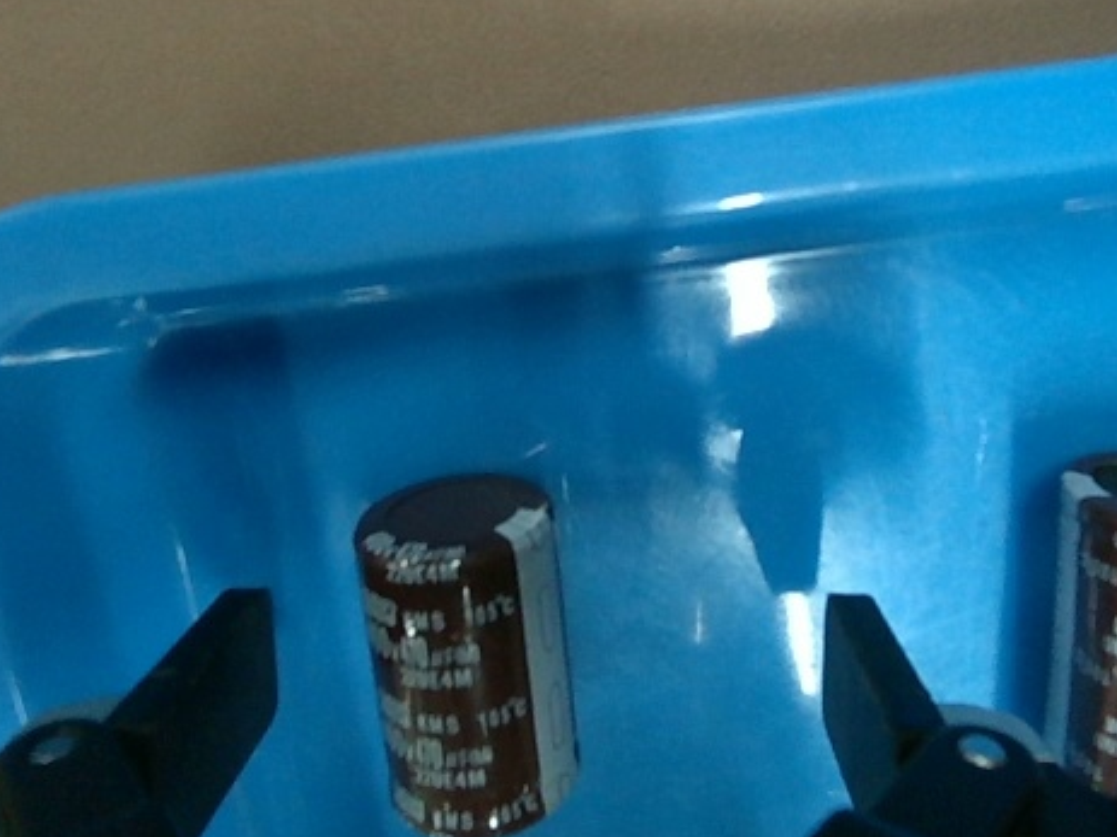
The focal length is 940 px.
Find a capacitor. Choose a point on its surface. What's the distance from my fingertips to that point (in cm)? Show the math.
Where the fingertips would meet: at (549, 643), depth ≈ 16.4 cm
Capacitor: at (459, 551), depth ≈ 12.7 cm
Ahead = object depth - fingertip depth = 12.7 - 16.4 = -3.7 cm
Right of the fingertips ≈ -1.0 cm
Down from the fingertips ≈ -2.7 cm
Total distance = √(ahead² + right² + down²) = √((-3.7)² + (-1.0)² + (-2.7)²) = 4.7 cm
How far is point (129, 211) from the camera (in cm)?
11.5
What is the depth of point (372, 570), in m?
0.130
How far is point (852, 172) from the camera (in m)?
0.116
